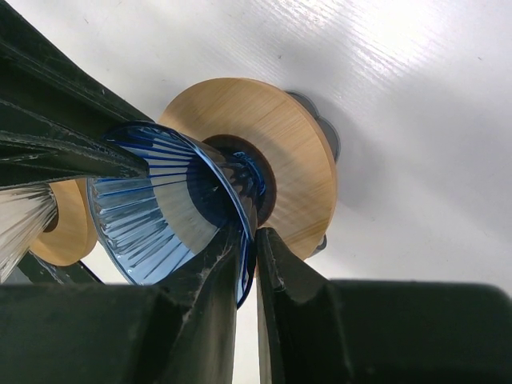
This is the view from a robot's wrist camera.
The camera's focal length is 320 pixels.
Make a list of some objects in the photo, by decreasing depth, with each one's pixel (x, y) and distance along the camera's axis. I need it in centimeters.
1. round wooden ring: [74, 236]; 24.7 cm
2. white bristle brush: [26, 212]; 24.3 cm
3. dark gray plastic base: [329, 130]; 23.9 cm
4. round wooden ring: [298, 153]; 16.0 cm

